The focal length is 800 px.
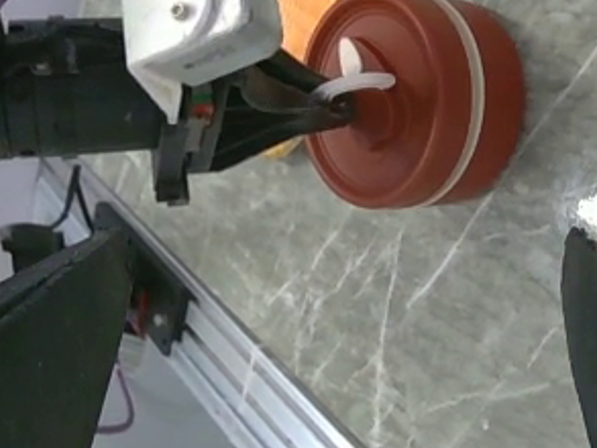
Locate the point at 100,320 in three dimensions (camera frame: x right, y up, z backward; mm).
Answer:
(-33, -16, -140)

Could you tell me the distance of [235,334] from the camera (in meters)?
0.656

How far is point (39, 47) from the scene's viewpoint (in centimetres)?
31.2

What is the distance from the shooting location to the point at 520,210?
1.356ft

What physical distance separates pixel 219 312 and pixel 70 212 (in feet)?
1.087

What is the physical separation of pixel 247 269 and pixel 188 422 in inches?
6.82

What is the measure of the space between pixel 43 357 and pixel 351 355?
43.1cm

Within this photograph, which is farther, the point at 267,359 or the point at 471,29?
the point at 267,359

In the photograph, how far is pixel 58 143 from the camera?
0.328 meters

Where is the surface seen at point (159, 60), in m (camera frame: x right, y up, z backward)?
(-0.043, 0.052, -0.254)

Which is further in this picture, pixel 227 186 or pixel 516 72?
pixel 227 186

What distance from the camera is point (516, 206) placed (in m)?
0.416

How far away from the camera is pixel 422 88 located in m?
0.376

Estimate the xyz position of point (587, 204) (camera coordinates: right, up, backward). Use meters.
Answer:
(0.141, 0.009, -0.379)

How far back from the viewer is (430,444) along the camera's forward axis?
1.575 feet

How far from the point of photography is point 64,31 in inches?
12.48

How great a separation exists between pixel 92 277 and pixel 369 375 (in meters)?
0.408

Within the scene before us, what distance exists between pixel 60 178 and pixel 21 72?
0.671m

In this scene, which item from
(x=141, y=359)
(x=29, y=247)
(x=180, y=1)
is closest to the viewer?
(x=180, y=1)

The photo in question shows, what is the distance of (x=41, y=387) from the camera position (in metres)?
0.117

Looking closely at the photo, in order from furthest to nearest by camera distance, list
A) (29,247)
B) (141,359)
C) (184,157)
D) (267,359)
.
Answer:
(141,359), (29,247), (267,359), (184,157)

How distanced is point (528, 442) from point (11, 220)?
2.565ft

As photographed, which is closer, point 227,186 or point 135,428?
point 227,186
